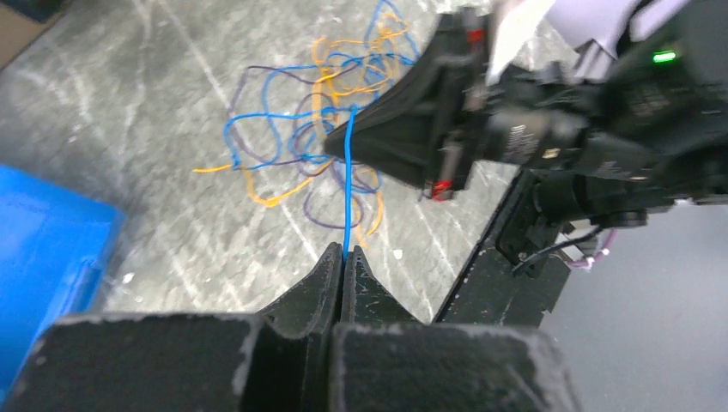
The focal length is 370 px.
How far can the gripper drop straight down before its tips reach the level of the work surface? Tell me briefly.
The drop is 20.9 centimeters.
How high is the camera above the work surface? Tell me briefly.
It's 35.1 centimeters up.
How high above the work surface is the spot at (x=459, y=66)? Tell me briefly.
Its height is 21.3 centimeters.
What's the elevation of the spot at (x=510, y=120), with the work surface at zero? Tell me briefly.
Its height is 20.2 centimeters.
